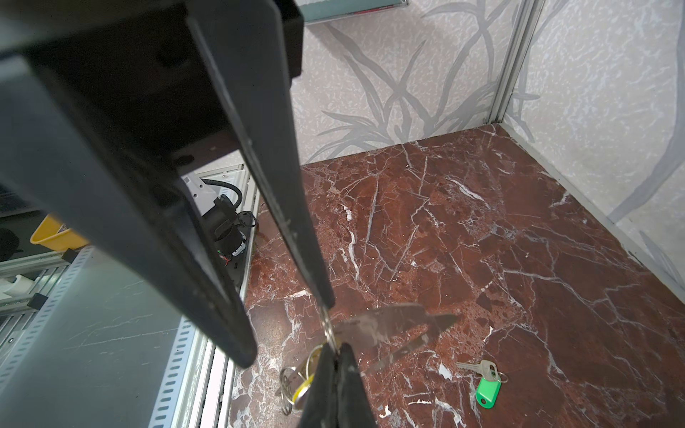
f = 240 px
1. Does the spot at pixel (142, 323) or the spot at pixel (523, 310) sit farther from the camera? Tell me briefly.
I think the spot at pixel (142, 323).
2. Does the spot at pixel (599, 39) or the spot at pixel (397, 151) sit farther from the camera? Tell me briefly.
I think the spot at pixel (397, 151).
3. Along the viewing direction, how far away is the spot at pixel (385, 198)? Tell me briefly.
23.3 inches from the camera.
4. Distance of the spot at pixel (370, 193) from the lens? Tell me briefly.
That's 24.1 inches.
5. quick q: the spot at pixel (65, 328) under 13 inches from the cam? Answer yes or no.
no
